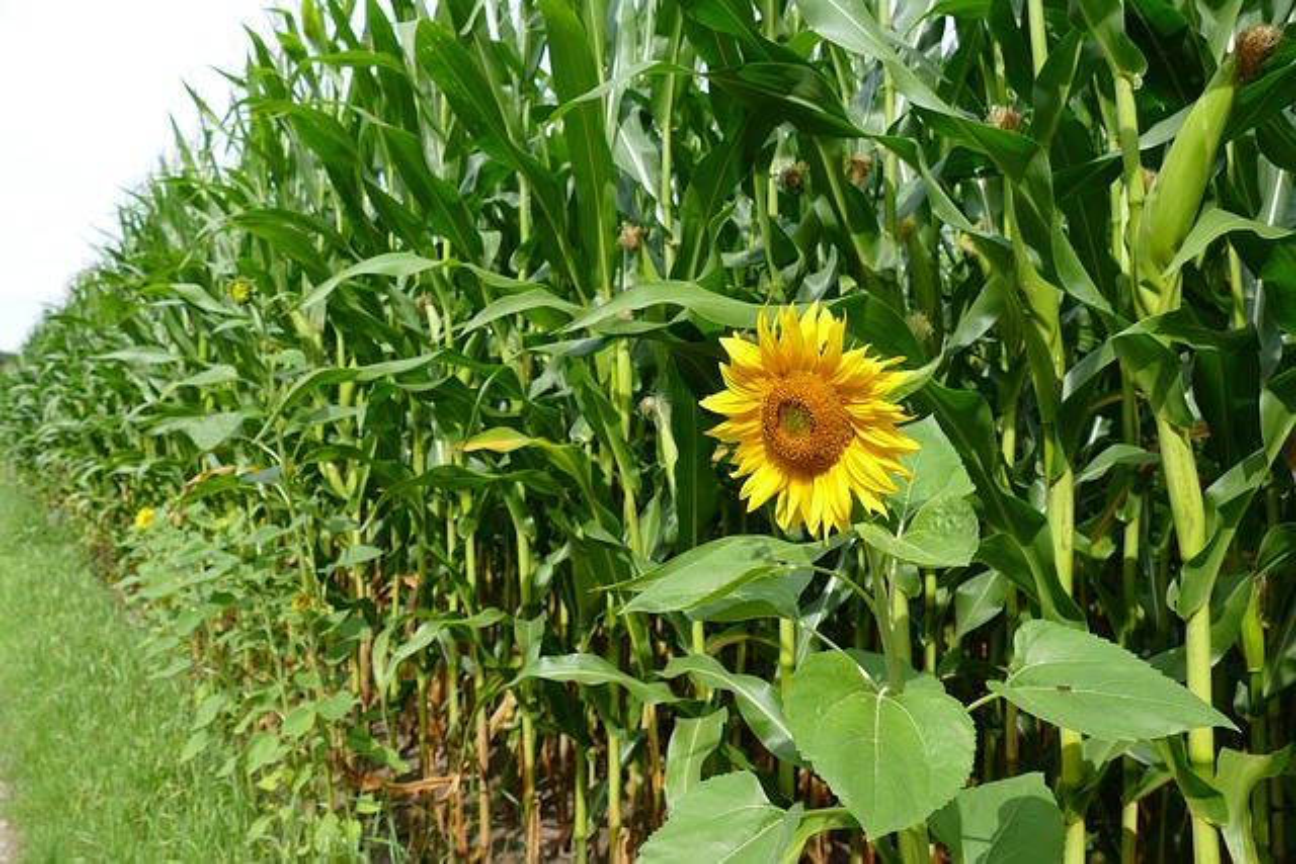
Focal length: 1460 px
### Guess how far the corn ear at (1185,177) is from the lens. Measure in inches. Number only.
47.4

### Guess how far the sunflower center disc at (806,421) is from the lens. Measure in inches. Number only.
41.3

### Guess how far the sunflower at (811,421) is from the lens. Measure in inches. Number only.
41.1

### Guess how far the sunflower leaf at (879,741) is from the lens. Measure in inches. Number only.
37.6

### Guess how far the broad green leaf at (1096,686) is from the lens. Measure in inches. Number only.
39.6

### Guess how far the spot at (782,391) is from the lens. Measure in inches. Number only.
41.6

